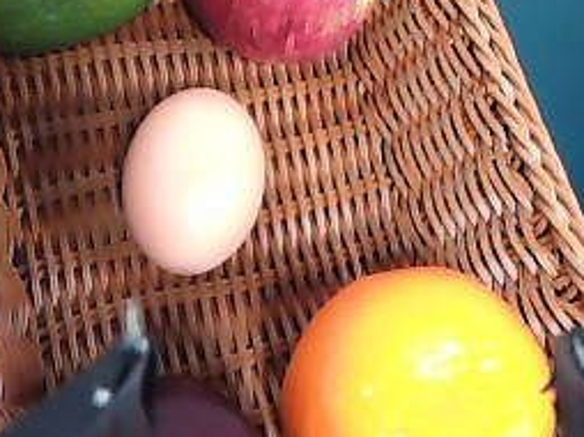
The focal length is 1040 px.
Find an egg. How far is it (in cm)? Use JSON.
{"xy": [194, 155], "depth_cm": 31.7}
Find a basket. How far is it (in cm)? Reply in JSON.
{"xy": [410, 143], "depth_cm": 37.1}
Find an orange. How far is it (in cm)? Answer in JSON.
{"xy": [419, 408], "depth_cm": 28.0}
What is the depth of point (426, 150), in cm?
36.4
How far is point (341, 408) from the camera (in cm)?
28.2
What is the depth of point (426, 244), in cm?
36.2
